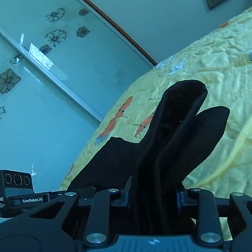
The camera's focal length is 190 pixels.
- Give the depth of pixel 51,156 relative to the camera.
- 116.9 cm
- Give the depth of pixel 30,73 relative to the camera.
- 121.2 cm
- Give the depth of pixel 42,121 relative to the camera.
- 119.2 cm
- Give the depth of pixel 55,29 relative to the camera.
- 134.1 cm
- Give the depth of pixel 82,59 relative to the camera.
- 140.2 cm
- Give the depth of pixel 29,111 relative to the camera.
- 116.2 cm
